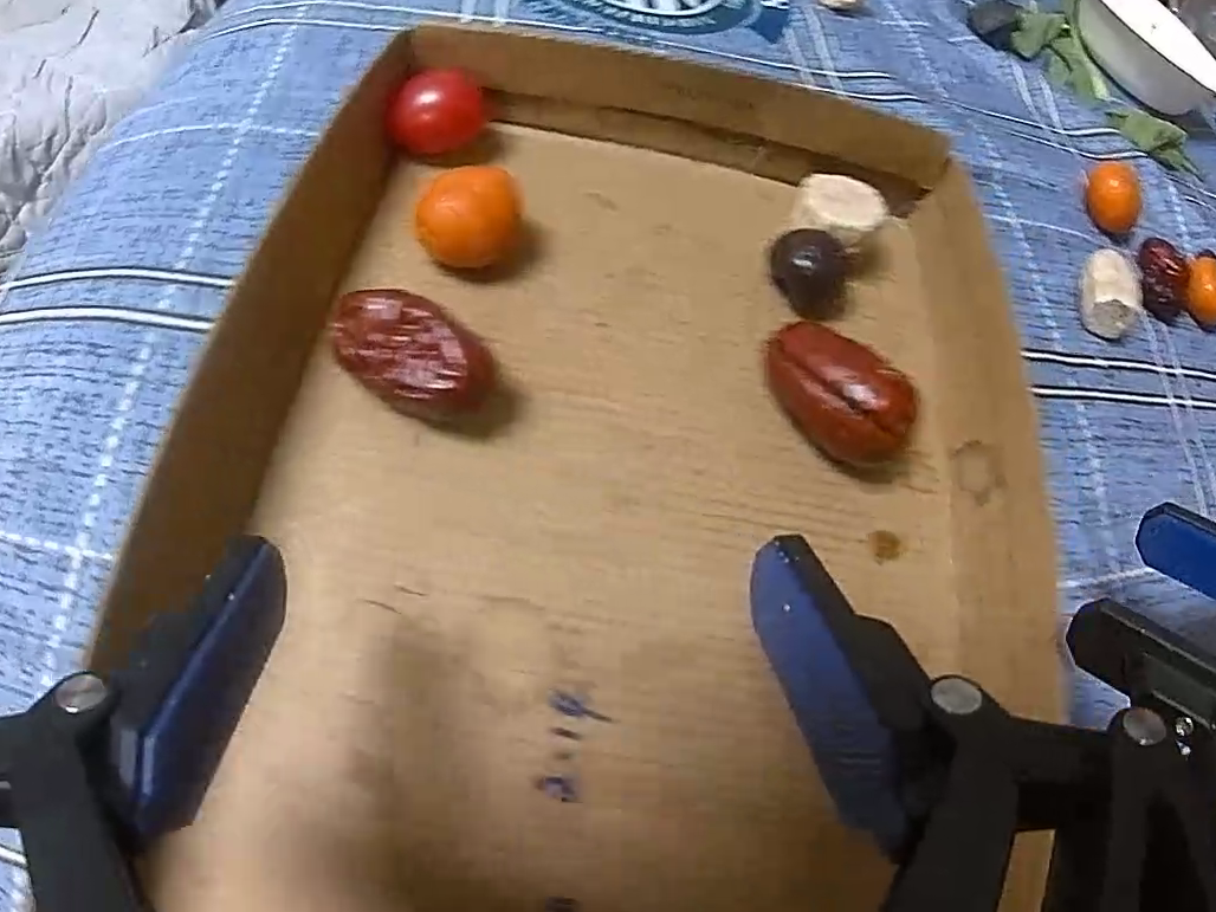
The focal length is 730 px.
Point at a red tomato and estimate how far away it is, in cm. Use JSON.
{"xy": [438, 112], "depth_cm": 22.2}
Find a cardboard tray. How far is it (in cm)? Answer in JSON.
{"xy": [516, 813], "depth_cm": 13.2}
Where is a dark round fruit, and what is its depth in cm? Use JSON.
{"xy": [806, 263], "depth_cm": 20.1}
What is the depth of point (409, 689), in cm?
14.6
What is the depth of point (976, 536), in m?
0.167
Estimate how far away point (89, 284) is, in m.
0.193
